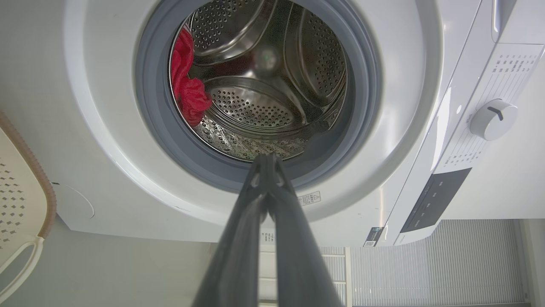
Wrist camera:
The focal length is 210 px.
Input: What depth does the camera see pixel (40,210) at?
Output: It's 32.1cm away.
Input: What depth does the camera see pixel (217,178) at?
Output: It's 38.4cm away.
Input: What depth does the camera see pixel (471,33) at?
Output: It's 23.0cm away.
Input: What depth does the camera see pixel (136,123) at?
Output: It's 33.0cm away.
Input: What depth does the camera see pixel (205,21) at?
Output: It's 58.5cm away.
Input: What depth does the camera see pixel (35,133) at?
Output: It's 32.5cm away.
